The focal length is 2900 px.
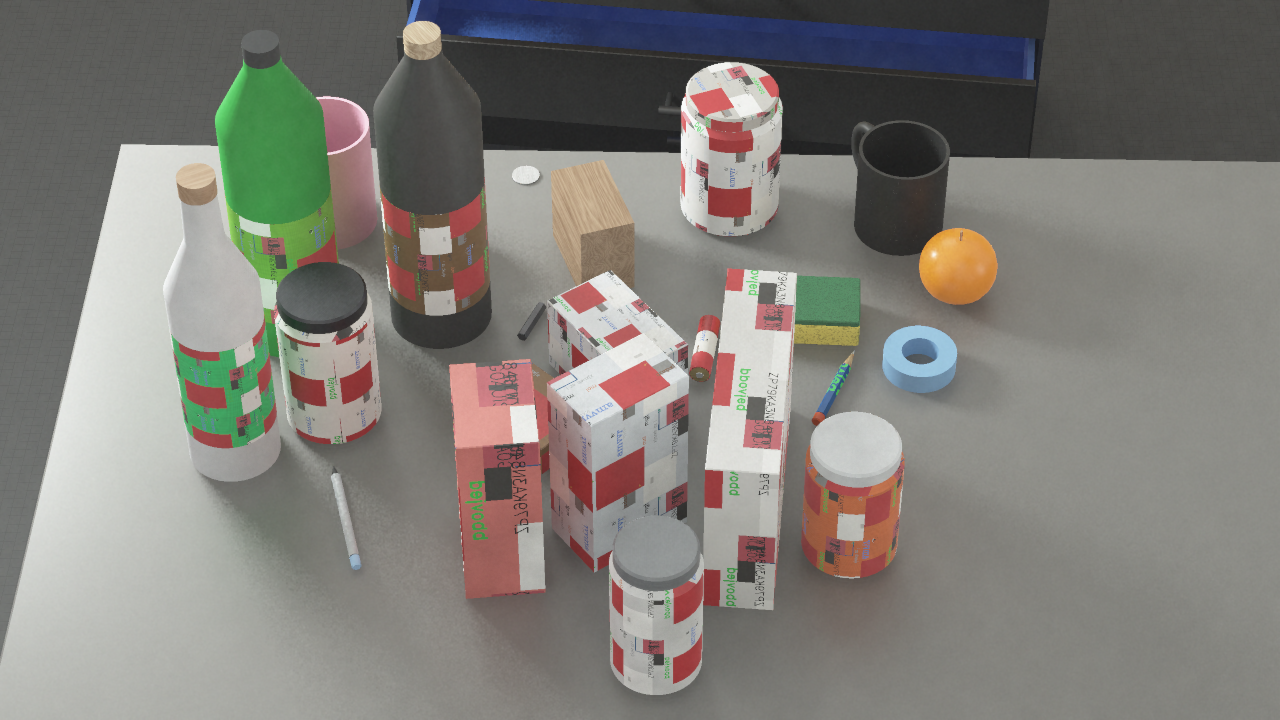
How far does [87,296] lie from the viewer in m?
2.549

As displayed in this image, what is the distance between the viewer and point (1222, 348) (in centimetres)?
249.9

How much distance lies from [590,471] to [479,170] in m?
0.305

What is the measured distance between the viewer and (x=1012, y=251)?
258.7 centimetres

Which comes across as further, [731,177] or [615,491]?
[731,177]

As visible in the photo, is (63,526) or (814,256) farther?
(814,256)

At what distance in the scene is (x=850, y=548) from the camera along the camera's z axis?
2.281 meters

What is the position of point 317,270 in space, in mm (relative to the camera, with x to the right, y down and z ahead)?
(-263, -73, 2361)

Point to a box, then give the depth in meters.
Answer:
[748, 439], 2.204 meters

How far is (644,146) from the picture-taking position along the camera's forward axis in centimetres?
363.3

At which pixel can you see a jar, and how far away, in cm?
(656, 605), 214.8 cm

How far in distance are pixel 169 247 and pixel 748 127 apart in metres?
0.531

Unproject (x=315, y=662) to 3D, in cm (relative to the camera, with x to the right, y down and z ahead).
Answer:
(-25.2, 23.5, 225.4)

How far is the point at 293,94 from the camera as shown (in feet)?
7.642

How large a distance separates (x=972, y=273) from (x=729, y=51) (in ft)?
3.801

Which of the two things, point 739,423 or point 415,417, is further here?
point 415,417

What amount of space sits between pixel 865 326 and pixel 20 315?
4.331 ft

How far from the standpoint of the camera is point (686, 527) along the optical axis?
2169mm

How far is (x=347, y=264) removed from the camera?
257.7 cm
